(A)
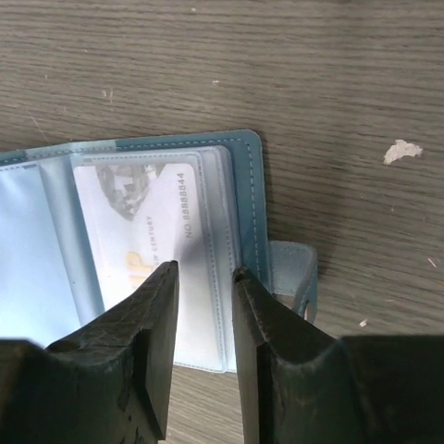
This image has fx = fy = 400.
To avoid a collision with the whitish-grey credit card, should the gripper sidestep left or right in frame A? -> right
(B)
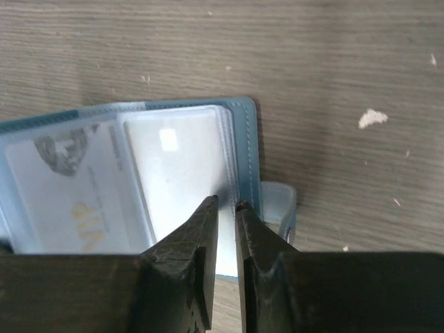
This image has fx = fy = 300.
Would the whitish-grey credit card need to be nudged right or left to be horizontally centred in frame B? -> right
